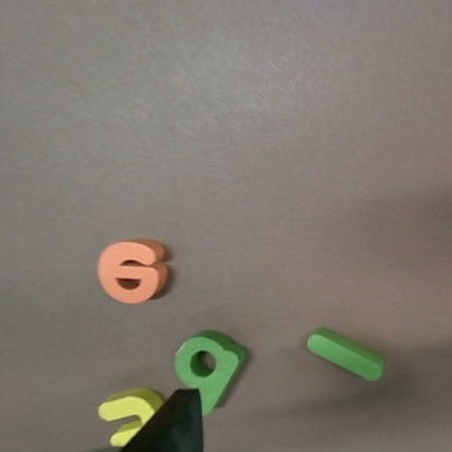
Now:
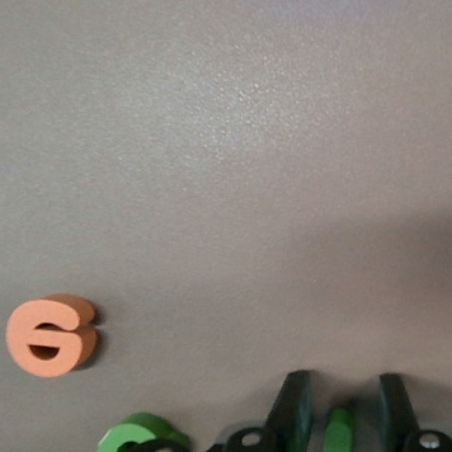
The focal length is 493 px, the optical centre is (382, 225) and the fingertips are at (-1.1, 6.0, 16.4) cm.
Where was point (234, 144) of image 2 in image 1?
[270, 108]
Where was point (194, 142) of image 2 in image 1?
[237, 109]
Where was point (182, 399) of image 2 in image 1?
[237, 318]
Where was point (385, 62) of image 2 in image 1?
[389, 35]
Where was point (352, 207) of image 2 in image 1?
[368, 155]
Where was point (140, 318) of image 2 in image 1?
[201, 254]
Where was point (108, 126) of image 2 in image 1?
[166, 99]
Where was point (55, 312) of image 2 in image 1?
[136, 252]
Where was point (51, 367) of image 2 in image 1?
[134, 295]
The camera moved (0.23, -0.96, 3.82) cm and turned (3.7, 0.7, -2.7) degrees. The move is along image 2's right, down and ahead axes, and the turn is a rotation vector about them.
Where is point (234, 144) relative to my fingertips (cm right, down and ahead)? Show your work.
Same point in image 1: (270, 108)
Lens distortion: small
Corrected for the turn = (270, 108) rotated by (-3.7, -0.7, 2.7) degrees = (270, 136)
Shift in x = 270 - 234 = 36 px
Pixels from centre = 270 - 382 = -112 px
Depth = (focal length * move right - pixels from centre * move ahead) / shift = (493 * 0.23 - (-112) * 3.82) / 36 = (113.39 - (-427.84)) / 36 = 541.23 / 36 = 15.0 cm
Right of the camera = (x - centre x) * depth / focal length = (234 - 382) * 15.0 / 493 = -4.5 cm
Down from the camera = (y - centre y) * depth / focal length = (144 - 225) * 15.0 / 493 = -2.5 cm
From the fingertips = (right, down, depth) - fingertips = (-4.5, -2.5, 15.0) - (-1.1, 6.0, 16.4) = (-3.4, -8.5, -1.4) cm
Is that point where the fingertips would close? no
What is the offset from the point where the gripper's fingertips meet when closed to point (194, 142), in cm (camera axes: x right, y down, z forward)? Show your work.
Same point in image 1: (237, 109)
Lens distortion: small
Corrected for the turn = (237, 109) rotated by (-3.7, -0.7, 2.7) degrees = (237, 135)
Shift in x = 237 - 194 = 43 px
Pixels from centre = 237 - 382 = -145 px
Depth = (focal length * move right - pixels from centre * move ahead) / shift = (493 * 0.23 - (-145) * 3.82) / 43 = (113.39 - (-553.9)) / 43 = 667.29 / 43 = 15.5 cm
Right of the camera = (x - centre x) * depth / focal length = (194 - 382) * 15.5 / 493 = -5.9 cm
Down from the camera = (y - centre y) * depth / focal length = (142 - 225) * 15.5 / 493 = -2.6 cm
From the fingertips = (right, down, depth) - fingertips = (-5.9, -2.6, 15.5) - (-1.1, 6.0, 16.4) = (-4.8, -8.6, -0.9) cm
Is that point where the fingertips would close? no
